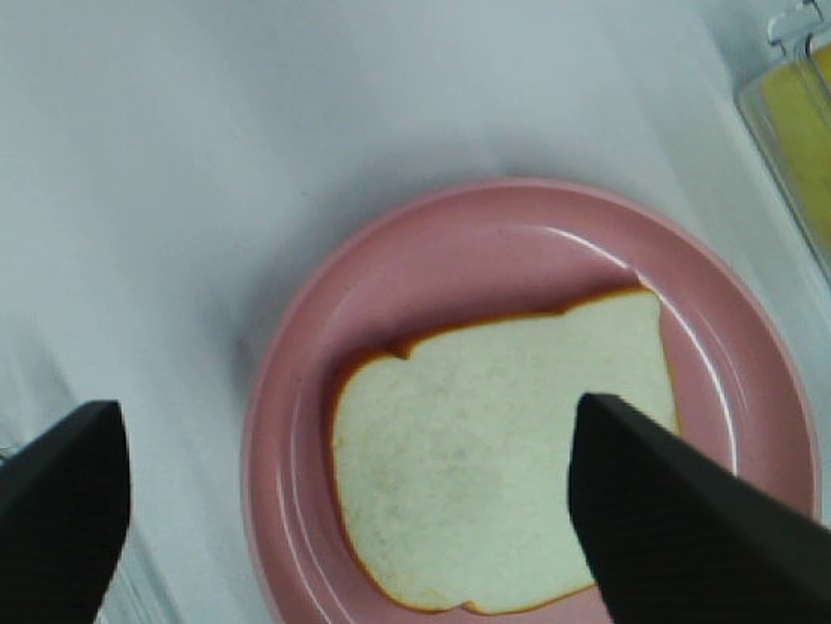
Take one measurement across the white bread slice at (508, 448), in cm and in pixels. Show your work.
True size ≈ 10.0 cm
Edge pixels: (481, 324), (543, 601)
Apparent size = √((543 - 481)² + (601 - 324)²) = 284 px
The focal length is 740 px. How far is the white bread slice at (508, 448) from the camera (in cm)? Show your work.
Depth = focal length × true size / apparent size = 740 × 10.0 / 284 = 26.1 cm
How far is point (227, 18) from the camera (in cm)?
29.8
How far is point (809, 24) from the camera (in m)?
0.268
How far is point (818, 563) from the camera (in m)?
0.072
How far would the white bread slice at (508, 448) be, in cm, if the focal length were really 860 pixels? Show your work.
Depth = focal length × true size / apparent size = 860 × 10.0 / 284 = 30.3 cm
